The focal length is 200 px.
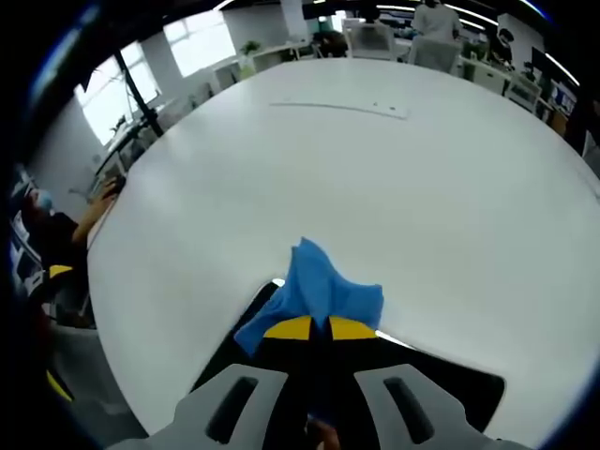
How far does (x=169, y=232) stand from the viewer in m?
0.217

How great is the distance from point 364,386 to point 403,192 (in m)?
0.176

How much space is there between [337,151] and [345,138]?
0.033m

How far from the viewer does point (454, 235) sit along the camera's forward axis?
0.480 feet

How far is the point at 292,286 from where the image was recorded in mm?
123

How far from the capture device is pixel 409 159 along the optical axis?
206 millimetres

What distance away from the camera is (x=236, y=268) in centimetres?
17.0

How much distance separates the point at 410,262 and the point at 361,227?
53 mm

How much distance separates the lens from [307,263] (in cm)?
12.6

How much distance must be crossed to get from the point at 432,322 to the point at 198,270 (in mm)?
216

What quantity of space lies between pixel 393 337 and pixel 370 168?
0.171 meters

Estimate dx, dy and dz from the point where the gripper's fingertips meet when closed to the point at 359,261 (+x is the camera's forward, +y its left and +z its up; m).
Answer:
(0.026, -0.028, 0.030)

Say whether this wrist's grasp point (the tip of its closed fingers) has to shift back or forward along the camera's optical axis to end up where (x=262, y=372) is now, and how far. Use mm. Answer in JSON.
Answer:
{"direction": "back", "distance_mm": 70}

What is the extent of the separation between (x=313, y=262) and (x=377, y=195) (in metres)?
0.103

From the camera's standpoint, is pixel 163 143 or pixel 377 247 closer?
pixel 377 247

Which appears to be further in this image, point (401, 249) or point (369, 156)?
point (369, 156)

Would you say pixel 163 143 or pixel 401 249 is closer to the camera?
pixel 401 249

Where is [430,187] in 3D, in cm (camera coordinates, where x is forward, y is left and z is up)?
(17.9, -12.7, 4.5)

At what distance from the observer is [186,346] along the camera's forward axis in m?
0.134

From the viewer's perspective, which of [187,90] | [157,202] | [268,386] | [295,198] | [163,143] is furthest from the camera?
[187,90]

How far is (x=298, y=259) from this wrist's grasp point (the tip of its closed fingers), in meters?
0.041

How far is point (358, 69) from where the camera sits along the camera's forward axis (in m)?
0.476

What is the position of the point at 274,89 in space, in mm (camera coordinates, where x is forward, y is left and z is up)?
(453, 103, 396)

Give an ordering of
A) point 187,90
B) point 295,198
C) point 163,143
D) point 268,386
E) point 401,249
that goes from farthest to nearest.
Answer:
point 187,90
point 163,143
point 295,198
point 401,249
point 268,386

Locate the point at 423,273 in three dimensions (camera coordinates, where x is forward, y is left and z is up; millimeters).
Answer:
(137, -89, -35)

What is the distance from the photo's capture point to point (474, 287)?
118mm

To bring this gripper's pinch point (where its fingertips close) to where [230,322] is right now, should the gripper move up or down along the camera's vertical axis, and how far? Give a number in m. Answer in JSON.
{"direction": "down", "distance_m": 0.022}
